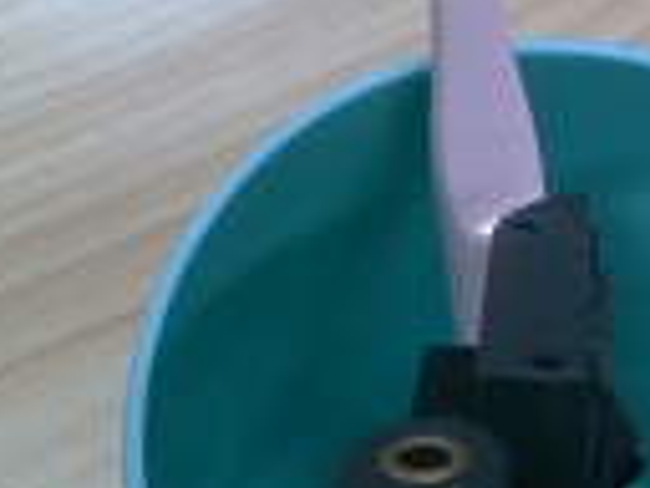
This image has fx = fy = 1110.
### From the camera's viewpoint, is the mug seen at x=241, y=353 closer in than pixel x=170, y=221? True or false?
true

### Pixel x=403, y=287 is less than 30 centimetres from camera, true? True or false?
true

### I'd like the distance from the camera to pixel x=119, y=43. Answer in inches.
I'd say 10.0 inches.

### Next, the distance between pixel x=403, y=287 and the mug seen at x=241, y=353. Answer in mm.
I get 28 millimetres.

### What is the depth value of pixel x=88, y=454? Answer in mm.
Somewhere near 208 millimetres.

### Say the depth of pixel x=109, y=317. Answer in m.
Roughly 0.222 metres from the viewpoint.

